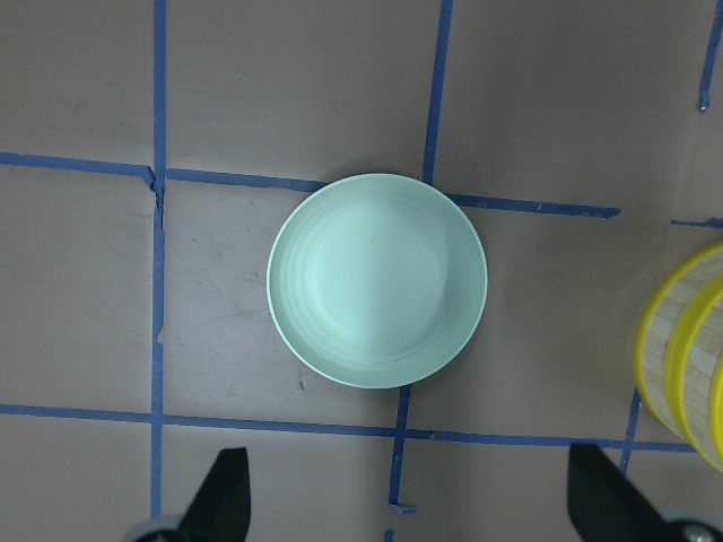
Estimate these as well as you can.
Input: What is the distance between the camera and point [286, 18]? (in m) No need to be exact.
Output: ~0.44 m
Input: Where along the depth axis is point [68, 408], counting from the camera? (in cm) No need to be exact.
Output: ~51 cm
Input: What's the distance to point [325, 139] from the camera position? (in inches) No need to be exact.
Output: ~18 in
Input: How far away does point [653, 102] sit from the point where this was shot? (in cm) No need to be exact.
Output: ~48 cm
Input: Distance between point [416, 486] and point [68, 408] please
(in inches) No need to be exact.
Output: ~14 in
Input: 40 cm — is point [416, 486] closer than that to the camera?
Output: no
